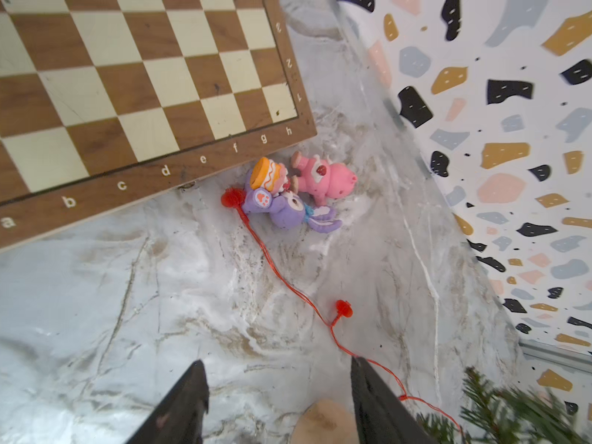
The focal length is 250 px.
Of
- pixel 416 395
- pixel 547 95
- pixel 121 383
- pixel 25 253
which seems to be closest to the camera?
pixel 25 253

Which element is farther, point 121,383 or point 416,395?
point 416,395

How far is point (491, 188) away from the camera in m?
0.397

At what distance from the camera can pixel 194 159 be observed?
164 mm

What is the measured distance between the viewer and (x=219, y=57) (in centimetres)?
17.8

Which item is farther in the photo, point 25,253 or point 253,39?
point 253,39

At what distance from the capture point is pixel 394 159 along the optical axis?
34.3cm

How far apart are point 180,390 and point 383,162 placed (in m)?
0.319

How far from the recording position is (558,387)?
59.2 cm

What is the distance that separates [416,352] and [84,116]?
43.1 centimetres

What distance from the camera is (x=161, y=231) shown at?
0.177 m

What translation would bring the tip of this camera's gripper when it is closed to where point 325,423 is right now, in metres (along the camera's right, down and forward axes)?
(0.033, 0.126, 0.141)

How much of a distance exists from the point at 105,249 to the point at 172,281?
47 mm

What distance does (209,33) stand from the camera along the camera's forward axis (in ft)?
0.575

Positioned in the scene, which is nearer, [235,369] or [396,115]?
[235,369]

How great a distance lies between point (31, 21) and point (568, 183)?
525 mm

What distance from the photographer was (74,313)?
14.7 cm

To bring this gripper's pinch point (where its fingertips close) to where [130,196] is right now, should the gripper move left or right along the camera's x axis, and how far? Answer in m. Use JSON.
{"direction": "left", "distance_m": 0.093}

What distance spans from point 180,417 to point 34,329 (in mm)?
144

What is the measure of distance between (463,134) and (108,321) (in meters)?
0.442

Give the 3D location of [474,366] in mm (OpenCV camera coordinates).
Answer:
(322, 246, 464)

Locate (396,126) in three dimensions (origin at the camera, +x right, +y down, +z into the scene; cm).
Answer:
(13.3, -11.9, 34.8)

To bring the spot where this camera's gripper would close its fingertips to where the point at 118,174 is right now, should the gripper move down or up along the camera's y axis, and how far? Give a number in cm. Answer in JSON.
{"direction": "up", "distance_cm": 7.9}

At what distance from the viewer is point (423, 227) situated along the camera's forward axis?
377mm

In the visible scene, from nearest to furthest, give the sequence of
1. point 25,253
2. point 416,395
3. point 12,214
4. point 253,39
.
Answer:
point 12,214
point 25,253
point 253,39
point 416,395

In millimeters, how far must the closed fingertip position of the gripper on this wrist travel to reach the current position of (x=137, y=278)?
130

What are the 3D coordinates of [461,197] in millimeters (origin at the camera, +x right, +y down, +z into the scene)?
(274, -38, 436)
